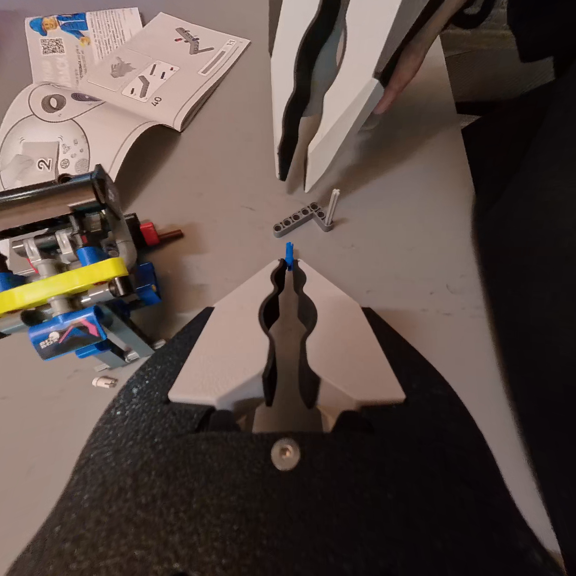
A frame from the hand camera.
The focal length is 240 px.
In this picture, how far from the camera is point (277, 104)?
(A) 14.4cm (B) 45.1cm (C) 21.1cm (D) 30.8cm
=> (A) 14.4cm
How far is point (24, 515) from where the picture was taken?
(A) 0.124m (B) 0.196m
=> (A) 0.124m
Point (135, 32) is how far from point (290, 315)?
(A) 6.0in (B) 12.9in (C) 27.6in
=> (B) 12.9in
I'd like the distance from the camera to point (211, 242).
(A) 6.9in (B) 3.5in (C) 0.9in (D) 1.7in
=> (A) 6.9in
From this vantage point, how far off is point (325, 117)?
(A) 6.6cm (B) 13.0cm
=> (B) 13.0cm
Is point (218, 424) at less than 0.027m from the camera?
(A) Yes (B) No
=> (B) No
